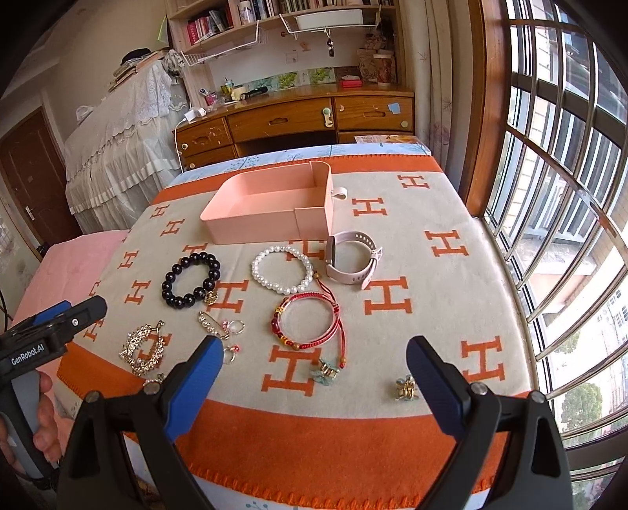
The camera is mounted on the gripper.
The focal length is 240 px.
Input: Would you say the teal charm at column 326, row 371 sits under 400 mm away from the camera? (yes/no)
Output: Yes
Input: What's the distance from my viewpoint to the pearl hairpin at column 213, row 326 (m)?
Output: 0.23 m
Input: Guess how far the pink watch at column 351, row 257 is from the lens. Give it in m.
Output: 0.27 m
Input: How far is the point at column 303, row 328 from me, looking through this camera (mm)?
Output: 220 mm
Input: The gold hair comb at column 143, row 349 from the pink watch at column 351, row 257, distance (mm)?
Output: 277 mm
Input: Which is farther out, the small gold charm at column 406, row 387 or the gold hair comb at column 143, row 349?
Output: The gold hair comb
